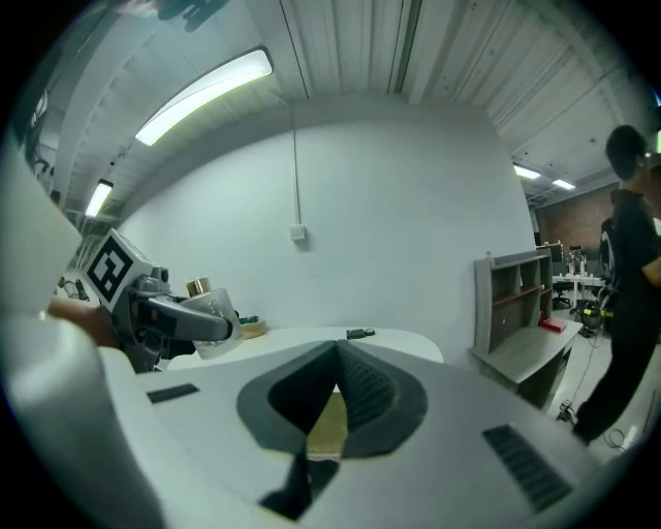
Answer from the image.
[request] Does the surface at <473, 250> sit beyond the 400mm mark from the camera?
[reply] yes
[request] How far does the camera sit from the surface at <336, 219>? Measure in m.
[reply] 0.941m
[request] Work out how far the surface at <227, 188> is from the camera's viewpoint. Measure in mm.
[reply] 1036mm
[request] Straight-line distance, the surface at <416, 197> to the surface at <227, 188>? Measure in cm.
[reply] 139.9cm
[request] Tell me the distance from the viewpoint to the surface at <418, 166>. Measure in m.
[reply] 0.901m
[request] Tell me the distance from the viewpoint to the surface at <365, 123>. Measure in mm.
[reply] 947mm
